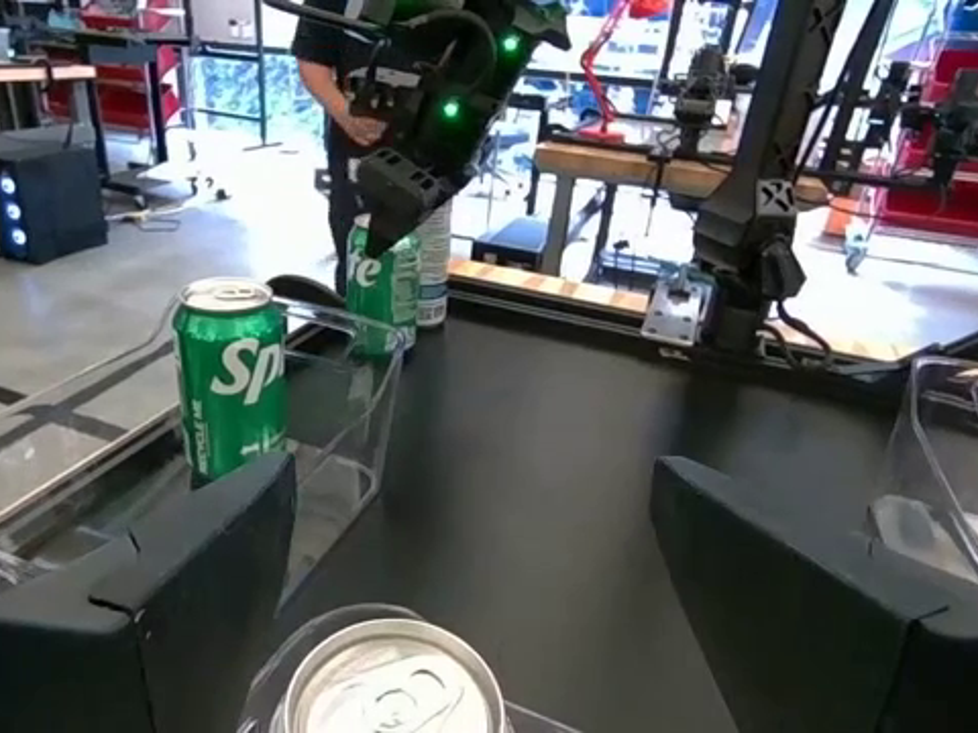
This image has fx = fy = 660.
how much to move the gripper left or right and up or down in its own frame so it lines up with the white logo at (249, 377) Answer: You'd move 11.0 centimetres to the left and 8.2 centimetres down.
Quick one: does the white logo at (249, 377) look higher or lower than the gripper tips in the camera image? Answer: In the camera image, the white logo at (249, 377) appears higher than the gripper tips.
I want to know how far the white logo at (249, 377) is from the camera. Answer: Somewhere near 39.3 centimetres.
